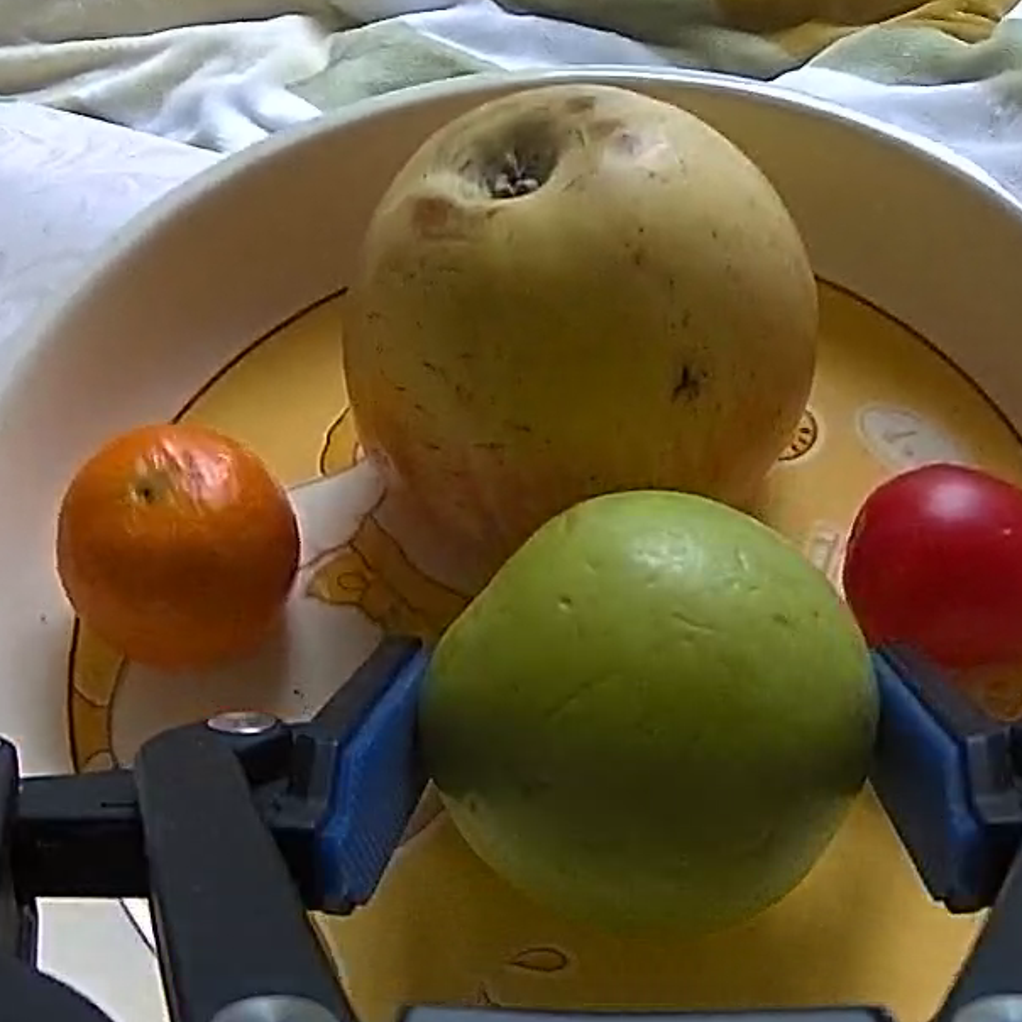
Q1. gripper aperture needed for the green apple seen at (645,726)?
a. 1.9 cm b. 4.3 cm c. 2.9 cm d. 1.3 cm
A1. b

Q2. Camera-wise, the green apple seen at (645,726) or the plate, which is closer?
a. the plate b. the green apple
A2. b

